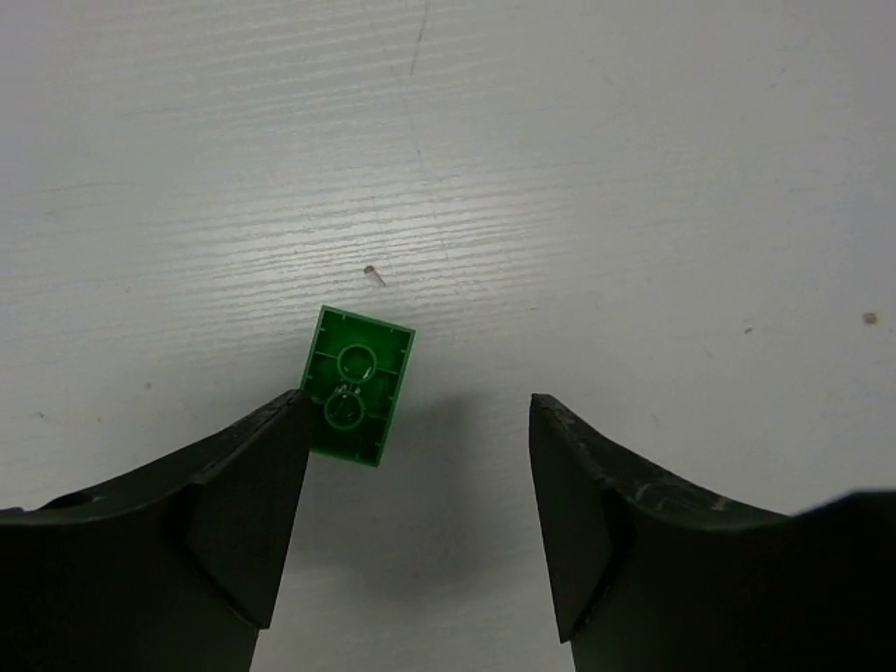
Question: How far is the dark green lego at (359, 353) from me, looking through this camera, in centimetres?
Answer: 18.2 cm

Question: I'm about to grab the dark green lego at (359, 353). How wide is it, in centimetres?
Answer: 3.1 cm

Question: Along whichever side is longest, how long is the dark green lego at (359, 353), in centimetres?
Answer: 4.7 cm

